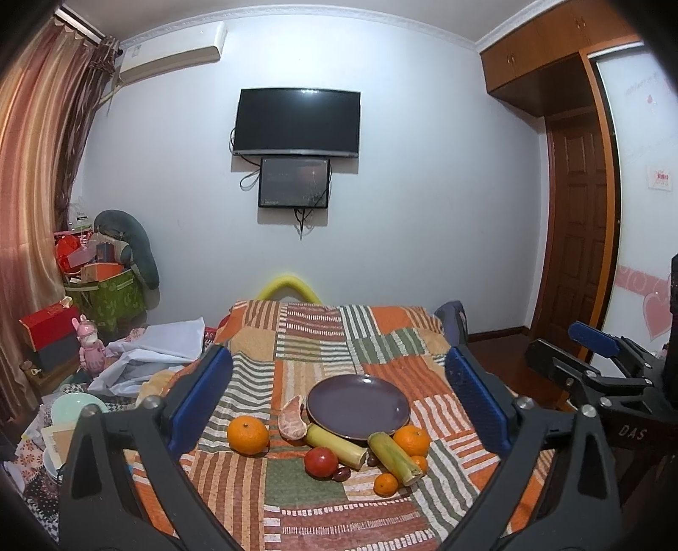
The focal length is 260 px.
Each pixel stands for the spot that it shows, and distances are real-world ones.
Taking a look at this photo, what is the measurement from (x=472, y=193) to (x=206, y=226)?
1774mm

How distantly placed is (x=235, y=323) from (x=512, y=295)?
2.113m

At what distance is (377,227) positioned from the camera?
156.6 cm

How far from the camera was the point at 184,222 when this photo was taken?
137.4 cm

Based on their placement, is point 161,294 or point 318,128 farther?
point 161,294

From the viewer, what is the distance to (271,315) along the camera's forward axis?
0.749 metres

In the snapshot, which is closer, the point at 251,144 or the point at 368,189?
the point at 251,144

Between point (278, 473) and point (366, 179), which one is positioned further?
point (366, 179)

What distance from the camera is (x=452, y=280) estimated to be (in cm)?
173.2

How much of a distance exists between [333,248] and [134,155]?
1.525 metres

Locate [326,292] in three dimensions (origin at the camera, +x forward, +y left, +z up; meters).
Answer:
(1.609, 0.087, -0.115)

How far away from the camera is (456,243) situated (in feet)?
5.484

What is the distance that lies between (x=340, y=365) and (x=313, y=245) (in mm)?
1007

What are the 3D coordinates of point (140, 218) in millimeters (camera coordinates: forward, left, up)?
(1305, 1297, 356)

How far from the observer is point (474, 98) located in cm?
145.1

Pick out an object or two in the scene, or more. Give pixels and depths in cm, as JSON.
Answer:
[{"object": "tomato", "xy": [321, 462], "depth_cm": 28.6}, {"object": "bare purple plate", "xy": [358, 406], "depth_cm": 45.2}, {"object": "patchwork blanket", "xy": [322, 339], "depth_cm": 72.7}]

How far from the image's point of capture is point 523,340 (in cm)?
185.9

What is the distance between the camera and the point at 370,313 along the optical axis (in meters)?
0.852
